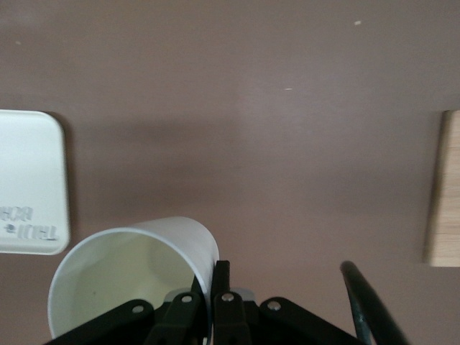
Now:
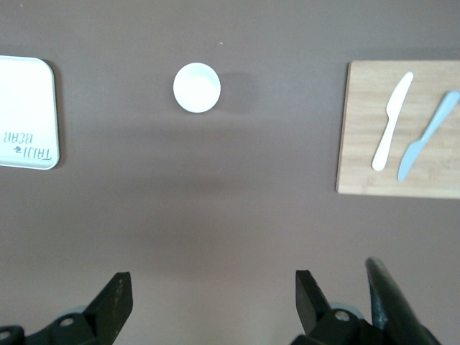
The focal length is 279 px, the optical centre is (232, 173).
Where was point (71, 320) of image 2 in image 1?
on the gripper
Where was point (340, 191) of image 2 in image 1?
[433, 264]
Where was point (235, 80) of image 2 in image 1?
[306, 135]
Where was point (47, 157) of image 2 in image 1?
[52, 236]
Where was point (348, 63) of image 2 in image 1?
[445, 112]
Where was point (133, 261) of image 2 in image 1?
out of view
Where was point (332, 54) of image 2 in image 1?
[427, 102]
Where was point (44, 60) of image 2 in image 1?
[50, 114]
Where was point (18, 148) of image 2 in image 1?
[10, 226]
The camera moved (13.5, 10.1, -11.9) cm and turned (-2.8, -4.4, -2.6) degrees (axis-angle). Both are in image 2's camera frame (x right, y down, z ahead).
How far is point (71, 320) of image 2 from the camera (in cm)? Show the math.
Same point in image 1: it moves with the camera, so can't triangulate
Depth by eye ≈ 10.4 cm
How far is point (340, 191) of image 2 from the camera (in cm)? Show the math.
Same point in image 1: (433, 264)
Lens distortion: small
Without the rotation = (433, 264) rotated by (2.8, 4.4, 2.6) degrees = (460, 264)
Shift in x = 460 − 340 = 120 px
Pixels from centre = 460 − 232 = 228 px
Depth = (focal length × move right − pixels from centre × move ahead) ÷ shift = (279 × 13.5 − 228 × (-11.9)) ÷ 120 = (3766.5 − (-2713.2)) ÷ 120 = 6479.7 ÷ 120 = 54.0 cm
